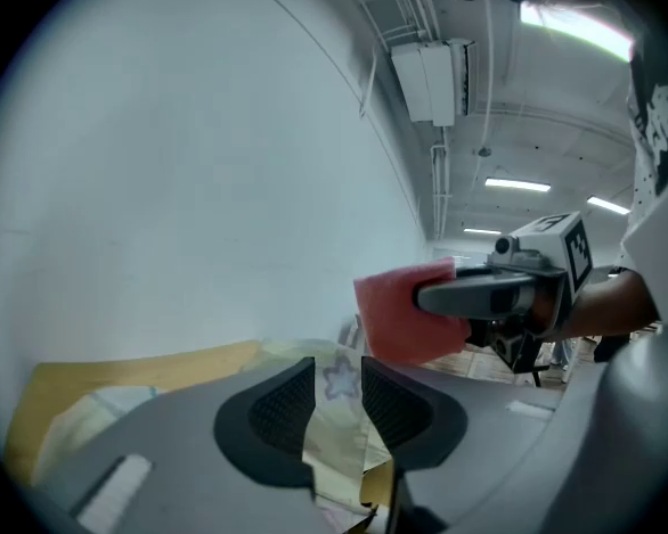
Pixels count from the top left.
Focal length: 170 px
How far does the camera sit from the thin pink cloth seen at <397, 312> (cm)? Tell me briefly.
Depth: 13.5 cm.
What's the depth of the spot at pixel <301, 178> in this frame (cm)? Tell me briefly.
Approximately 62.1 cm.
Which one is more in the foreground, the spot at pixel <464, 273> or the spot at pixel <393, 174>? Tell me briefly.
Closer: the spot at pixel <464, 273>
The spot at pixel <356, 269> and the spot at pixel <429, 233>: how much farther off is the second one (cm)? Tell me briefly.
Estimated 354.6 cm.
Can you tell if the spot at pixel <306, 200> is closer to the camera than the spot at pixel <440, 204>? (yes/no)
Yes.
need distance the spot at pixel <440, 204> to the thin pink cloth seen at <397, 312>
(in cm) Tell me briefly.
~376.4 cm
